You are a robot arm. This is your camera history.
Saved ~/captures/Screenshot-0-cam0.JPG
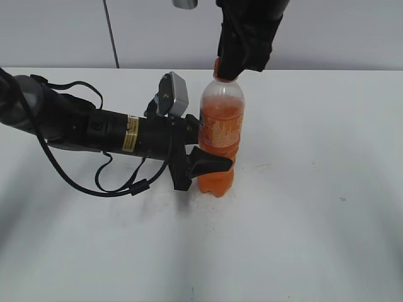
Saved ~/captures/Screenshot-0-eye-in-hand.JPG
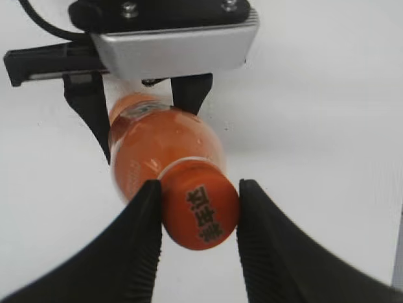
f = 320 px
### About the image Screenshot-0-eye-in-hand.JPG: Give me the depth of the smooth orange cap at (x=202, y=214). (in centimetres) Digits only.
11

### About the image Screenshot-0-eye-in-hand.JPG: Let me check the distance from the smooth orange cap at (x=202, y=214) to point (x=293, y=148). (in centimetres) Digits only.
30

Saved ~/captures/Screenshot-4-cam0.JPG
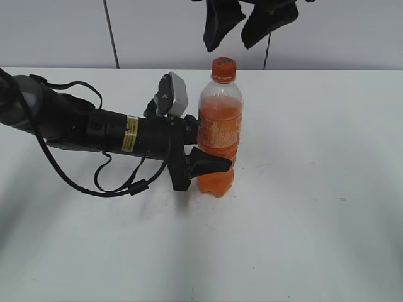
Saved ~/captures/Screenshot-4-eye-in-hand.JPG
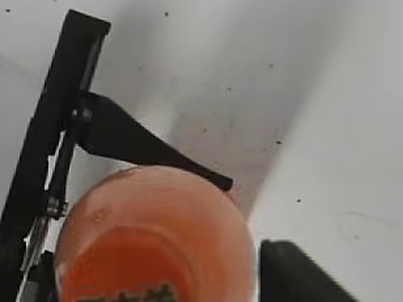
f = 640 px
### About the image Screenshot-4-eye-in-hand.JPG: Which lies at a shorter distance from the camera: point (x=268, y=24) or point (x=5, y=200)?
point (x=5, y=200)

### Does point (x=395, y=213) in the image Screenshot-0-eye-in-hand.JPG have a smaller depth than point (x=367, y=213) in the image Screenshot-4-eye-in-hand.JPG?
no

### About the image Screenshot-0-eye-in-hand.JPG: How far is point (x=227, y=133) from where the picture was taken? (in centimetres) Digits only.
36

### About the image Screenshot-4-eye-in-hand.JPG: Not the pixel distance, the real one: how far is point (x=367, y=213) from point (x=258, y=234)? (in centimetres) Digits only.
6

